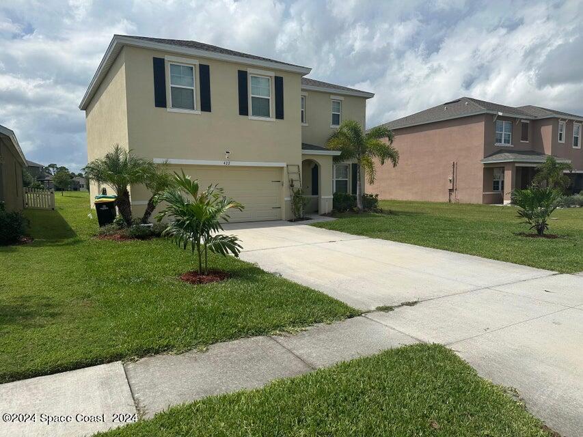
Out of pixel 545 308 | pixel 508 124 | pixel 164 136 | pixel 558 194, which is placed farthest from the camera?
pixel 508 124

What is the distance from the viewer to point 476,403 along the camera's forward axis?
306 centimetres

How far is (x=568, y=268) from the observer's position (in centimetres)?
791

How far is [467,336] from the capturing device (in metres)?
4.48

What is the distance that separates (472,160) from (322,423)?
28.2 metres

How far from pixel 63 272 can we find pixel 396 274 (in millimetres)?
6131

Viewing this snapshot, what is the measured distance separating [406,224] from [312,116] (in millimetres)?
7909

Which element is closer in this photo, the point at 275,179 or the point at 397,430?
the point at 397,430

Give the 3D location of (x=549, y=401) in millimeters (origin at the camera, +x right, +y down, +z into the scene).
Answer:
(2103, 1492, 3197)

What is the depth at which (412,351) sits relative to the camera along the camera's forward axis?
156 inches

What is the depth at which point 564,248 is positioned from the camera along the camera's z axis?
9852mm

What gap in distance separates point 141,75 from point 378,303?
36.4ft

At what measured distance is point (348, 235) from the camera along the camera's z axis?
1248 centimetres

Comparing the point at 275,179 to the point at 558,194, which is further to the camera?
the point at 275,179

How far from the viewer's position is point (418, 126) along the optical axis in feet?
102

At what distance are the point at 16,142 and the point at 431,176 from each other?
26374 millimetres

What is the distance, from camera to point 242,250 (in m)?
9.59

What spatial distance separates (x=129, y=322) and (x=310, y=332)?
6.99 ft

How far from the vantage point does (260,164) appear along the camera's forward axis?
15.4m

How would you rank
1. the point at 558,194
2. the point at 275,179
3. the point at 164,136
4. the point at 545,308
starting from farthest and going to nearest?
1. the point at 275,179
2. the point at 164,136
3. the point at 558,194
4. the point at 545,308

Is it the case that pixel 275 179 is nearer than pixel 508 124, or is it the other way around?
pixel 275 179

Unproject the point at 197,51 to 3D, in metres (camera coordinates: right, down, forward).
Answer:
(-3.24, -5.75, 13.47)

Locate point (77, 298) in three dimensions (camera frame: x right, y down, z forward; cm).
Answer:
(-304, 114, 557)
